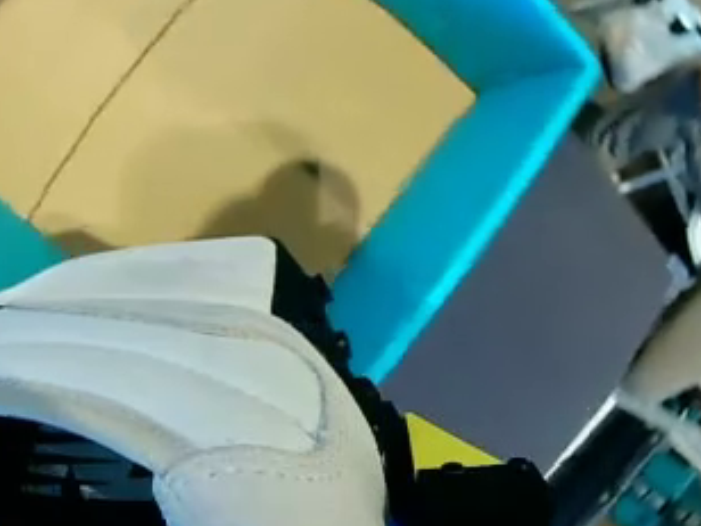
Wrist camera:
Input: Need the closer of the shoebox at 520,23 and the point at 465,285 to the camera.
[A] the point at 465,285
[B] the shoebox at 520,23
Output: B
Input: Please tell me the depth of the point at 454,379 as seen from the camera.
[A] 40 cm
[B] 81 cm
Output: A
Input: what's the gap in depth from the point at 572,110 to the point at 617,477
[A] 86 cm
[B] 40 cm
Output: A
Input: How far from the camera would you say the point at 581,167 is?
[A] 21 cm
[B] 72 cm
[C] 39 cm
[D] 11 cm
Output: C
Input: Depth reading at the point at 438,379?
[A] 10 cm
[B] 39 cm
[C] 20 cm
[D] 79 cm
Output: B
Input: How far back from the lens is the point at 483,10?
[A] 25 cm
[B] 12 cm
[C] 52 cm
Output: A
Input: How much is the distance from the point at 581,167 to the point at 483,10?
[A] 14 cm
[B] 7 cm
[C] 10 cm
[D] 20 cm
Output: D
